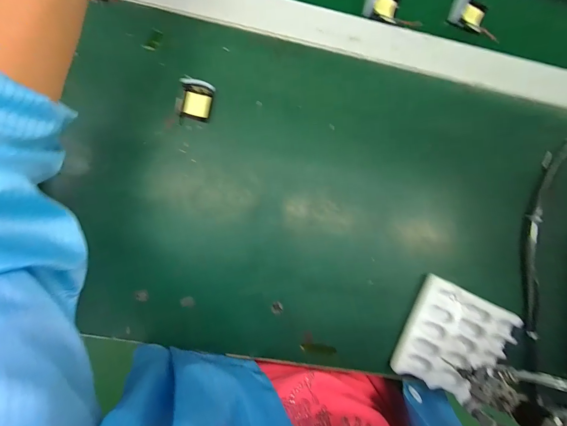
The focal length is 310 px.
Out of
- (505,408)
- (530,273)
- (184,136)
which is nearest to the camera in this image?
(505,408)

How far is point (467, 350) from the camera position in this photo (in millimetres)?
397

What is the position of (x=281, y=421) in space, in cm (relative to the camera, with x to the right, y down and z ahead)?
(-0.2, 17.7, 26.1)

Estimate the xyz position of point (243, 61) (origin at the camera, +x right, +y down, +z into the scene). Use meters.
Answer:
(-0.049, -0.185, 0.375)

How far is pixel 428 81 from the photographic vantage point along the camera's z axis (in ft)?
1.335

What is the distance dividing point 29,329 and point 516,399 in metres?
0.377

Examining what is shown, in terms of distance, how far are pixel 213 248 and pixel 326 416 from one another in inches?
8.86

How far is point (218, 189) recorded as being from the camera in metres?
0.384

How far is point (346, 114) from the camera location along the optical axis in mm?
409

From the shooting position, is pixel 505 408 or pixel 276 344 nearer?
pixel 505 408

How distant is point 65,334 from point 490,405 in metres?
0.351

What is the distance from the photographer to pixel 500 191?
42.5 centimetres

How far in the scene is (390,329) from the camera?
0.389m

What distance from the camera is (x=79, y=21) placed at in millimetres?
242

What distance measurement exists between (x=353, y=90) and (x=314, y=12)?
0.344 feet

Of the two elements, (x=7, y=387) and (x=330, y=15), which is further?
(x=330, y=15)

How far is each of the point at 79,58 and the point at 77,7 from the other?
0.429ft

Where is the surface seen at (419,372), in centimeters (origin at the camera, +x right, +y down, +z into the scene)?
(16.9, 19.9, 38.3)

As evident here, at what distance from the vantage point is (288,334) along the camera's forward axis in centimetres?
38.5

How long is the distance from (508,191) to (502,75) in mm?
162

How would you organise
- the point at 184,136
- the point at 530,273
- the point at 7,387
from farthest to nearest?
1. the point at 530,273
2. the point at 184,136
3. the point at 7,387

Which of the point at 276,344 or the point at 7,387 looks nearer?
the point at 7,387

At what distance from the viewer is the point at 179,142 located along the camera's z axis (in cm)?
36.8
